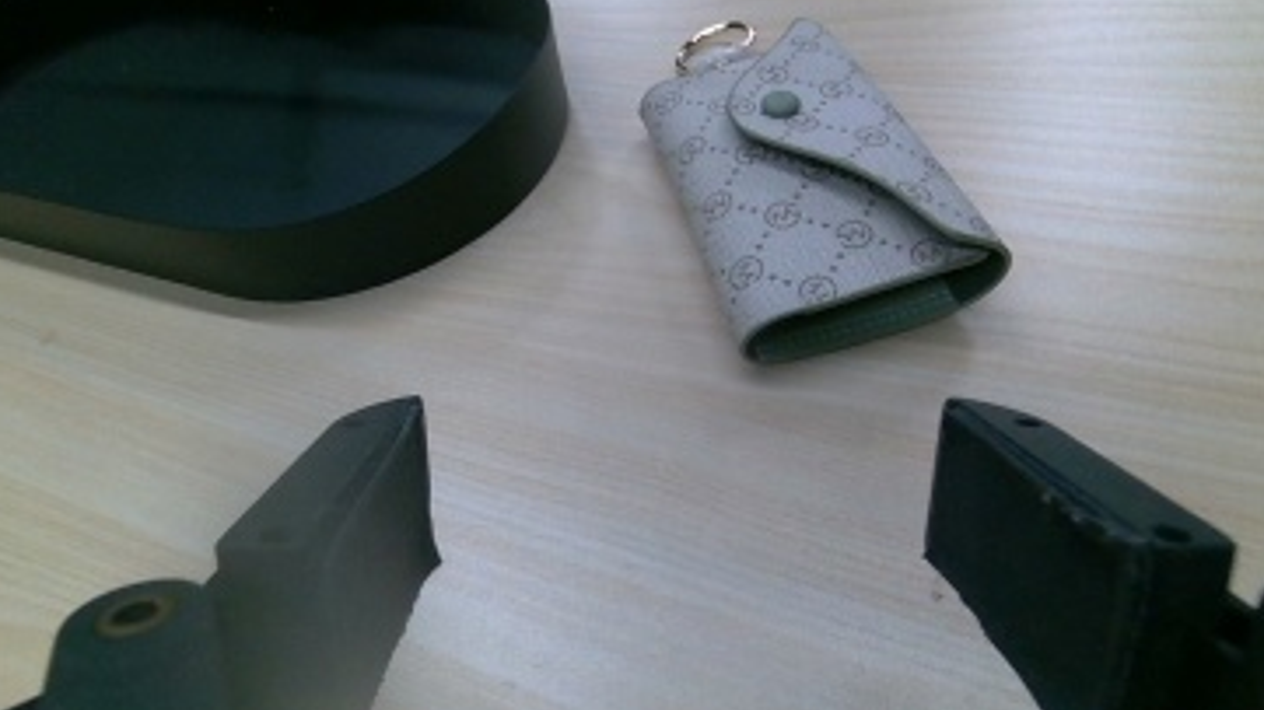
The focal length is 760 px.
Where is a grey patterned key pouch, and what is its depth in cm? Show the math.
Location: (852, 250)
Endpoints: (699, 233), (918, 140)
Span in the image = sqrt((918 - 699)^2 + (233 - 140)^2) = 238 px
True span ≈ 5.9 cm
Depth = focal length * true span / span in the image = 760 * 5.9 / 238 = 18.8 cm
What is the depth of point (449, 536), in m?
0.174
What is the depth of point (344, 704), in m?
0.074
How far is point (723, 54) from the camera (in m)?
0.268
